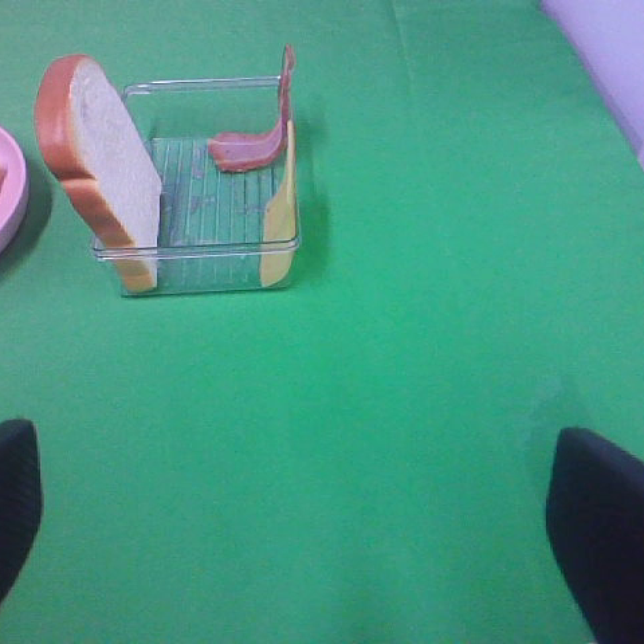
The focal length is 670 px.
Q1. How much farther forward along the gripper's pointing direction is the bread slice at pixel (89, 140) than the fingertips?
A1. 11.7 in

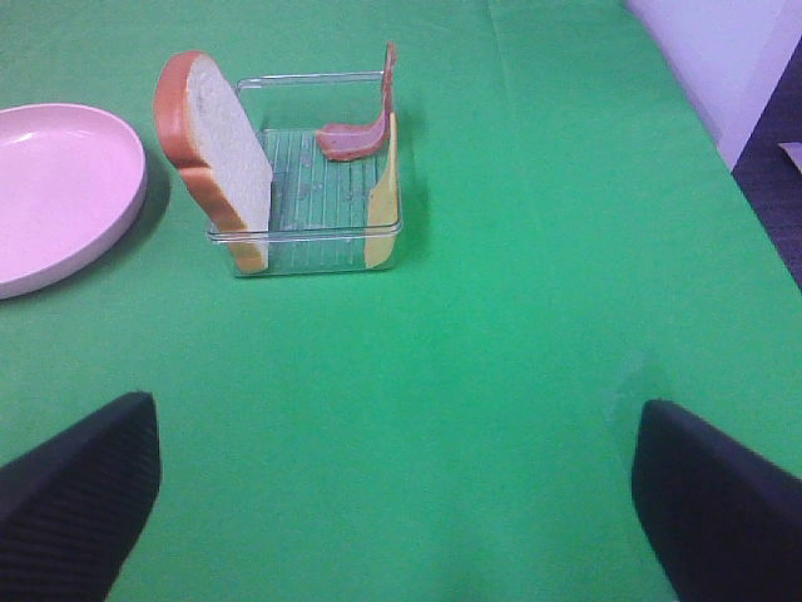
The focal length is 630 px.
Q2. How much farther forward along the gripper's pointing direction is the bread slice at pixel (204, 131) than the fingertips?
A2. 11.7 in

